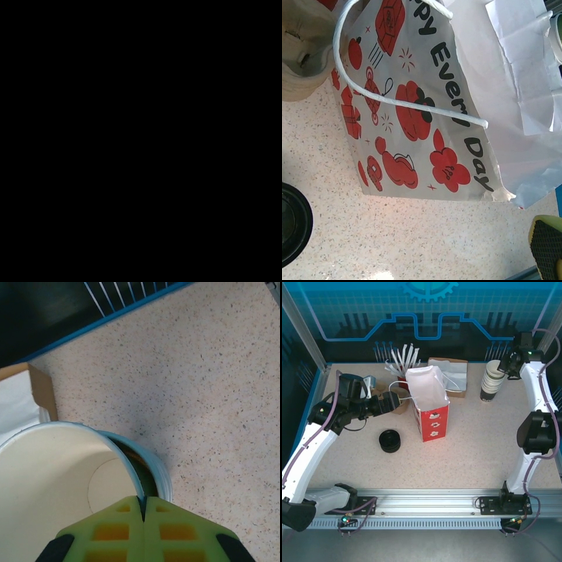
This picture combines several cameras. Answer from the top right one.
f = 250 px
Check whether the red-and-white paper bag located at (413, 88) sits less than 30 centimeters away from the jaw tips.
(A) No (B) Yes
(B)
